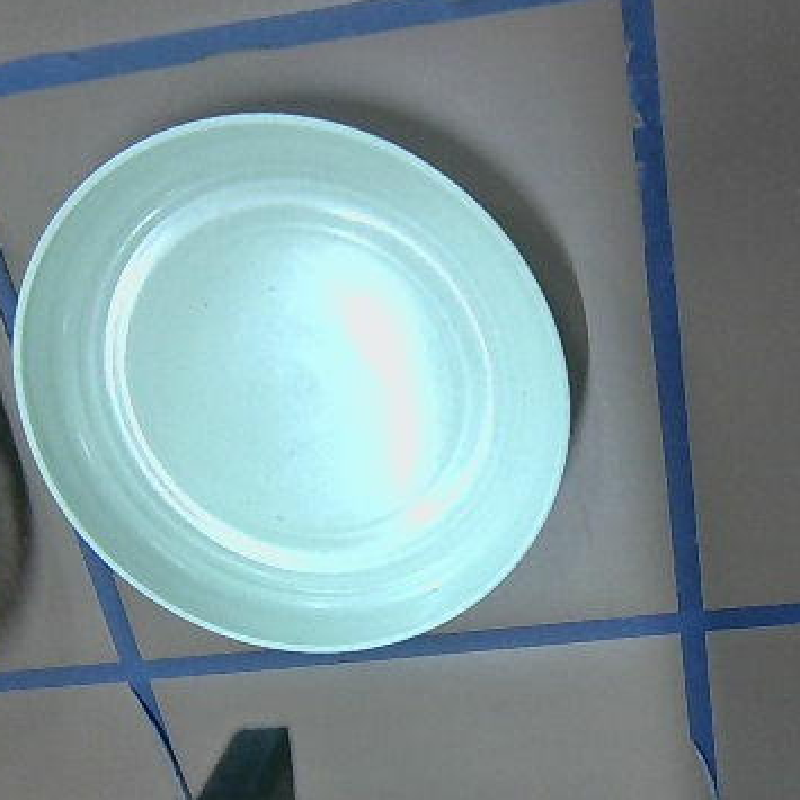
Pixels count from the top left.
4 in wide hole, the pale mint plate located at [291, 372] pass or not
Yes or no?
no

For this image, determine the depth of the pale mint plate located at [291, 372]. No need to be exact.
38 cm

